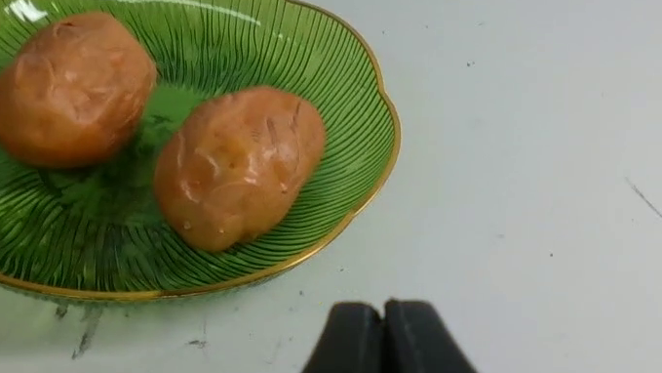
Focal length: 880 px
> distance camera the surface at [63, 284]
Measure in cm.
That's 38.1 cm.
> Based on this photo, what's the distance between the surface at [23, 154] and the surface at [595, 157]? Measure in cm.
Approximately 30.8 cm.
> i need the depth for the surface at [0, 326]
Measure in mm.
It's roughly 374 mm from the lens.
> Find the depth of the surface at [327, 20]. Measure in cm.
49.6 cm from the camera.
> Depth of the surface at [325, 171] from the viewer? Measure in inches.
Maybe 17.7 in.
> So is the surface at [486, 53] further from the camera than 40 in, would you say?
No.
